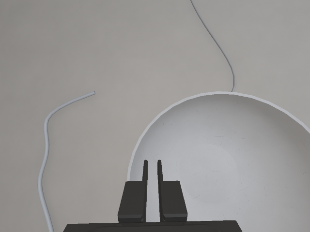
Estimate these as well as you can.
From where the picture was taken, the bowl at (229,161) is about 17.4 centimeters away.
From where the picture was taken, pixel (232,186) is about 16.8 centimeters away.
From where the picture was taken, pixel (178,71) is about 20.9 centimeters away.
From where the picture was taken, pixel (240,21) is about 21.1 centimeters away.
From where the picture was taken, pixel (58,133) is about 21.8 centimeters away.
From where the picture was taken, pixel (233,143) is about 17.5 centimeters away.
